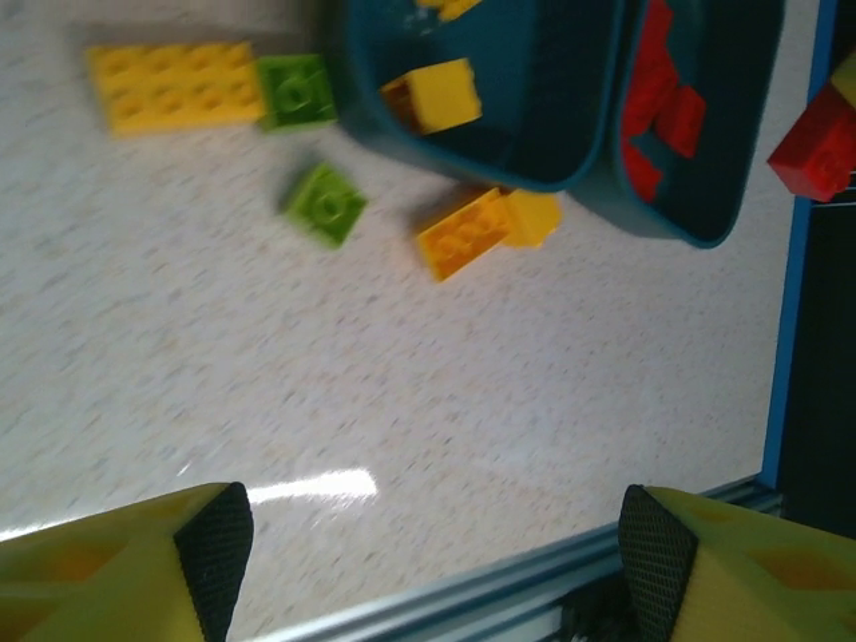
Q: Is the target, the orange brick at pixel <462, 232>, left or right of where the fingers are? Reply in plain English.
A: To center on the orange brick at pixel <462, 232>, the arm must translate right.
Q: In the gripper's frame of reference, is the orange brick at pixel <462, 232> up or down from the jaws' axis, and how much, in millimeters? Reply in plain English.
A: The gripper's vertical error to the orange brick at pixel <462, 232>, expressed in its own frame, is 21 mm down.
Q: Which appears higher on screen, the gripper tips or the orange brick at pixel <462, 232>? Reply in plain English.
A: The orange brick at pixel <462, 232> is higher in the camera image.
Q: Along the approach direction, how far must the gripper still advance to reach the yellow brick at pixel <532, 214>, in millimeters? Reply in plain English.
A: The axial distance from the jaws to the yellow brick at pixel <532, 214> is 252 mm.
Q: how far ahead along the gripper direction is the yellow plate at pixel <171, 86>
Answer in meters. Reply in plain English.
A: The remaining forward travel before the fingers are even with the yellow plate at pixel <171, 86> is 0.167 m.
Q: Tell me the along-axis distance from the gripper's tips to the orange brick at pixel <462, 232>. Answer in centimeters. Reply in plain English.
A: The gripper's remaining advance to be level with the orange brick at pixel <462, 232> is 23.3 cm.
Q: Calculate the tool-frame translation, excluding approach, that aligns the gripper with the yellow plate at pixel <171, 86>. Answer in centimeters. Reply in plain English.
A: The sideways and vertical offset from the gripper's axis to the yellow plate at pixel <171, 86> is 11.1 cm left and 6.2 cm up.
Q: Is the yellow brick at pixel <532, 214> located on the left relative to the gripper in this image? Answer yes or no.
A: no
